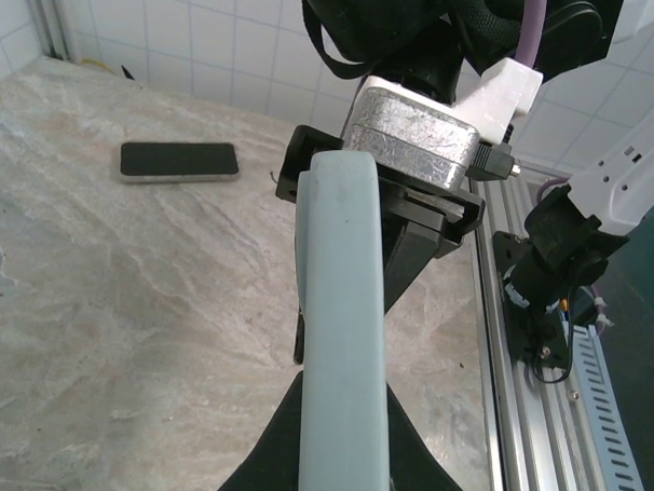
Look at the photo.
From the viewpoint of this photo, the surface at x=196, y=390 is 0.375 m away.
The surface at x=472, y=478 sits 0.368 m from the camera.
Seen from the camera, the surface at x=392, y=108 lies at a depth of 0.137 m.
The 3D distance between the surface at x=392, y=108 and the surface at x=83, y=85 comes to 0.670 m.
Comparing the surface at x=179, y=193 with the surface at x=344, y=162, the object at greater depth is the surface at x=179, y=193.
